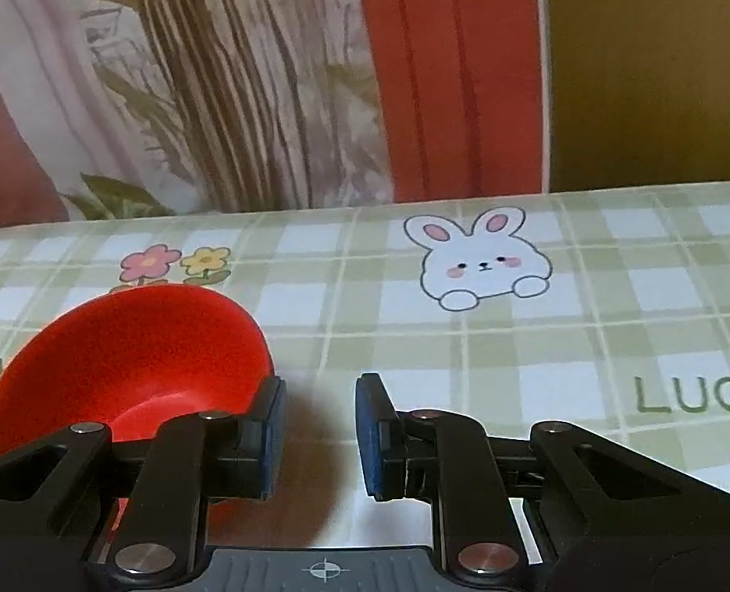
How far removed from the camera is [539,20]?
0.350 meters

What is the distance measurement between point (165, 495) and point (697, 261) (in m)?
0.330

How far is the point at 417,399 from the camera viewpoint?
271mm

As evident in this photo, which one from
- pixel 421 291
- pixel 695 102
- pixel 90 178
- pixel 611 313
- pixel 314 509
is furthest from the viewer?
pixel 90 178

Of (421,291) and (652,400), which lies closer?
(652,400)

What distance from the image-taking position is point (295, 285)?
34.6 centimetres

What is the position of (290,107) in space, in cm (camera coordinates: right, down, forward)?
(-5.2, -13.4, 40.0)

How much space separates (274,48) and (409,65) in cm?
9.1

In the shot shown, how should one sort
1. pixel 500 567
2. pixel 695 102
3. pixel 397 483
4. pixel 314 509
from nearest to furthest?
pixel 500 567, pixel 397 483, pixel 314 509, pixel 695 102

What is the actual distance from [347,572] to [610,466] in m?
0.044

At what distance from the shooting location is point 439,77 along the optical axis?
379mm

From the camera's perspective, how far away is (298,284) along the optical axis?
1.135 ft

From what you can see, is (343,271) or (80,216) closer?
(343,271)

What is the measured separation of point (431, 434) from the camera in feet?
0.312

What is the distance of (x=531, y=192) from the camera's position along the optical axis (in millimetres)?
440

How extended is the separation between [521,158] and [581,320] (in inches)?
6.88

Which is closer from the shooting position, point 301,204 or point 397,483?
point 397,483

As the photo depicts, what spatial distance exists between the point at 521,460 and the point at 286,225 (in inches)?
12.80

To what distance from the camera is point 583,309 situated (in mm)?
297

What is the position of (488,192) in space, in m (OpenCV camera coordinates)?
(0.096, -0.079, 0.443)

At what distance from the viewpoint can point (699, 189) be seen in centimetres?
36.1

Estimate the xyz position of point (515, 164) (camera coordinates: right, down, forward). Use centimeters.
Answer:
(11.5, -9.7, 42.7)

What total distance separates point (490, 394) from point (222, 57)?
0.925 ft
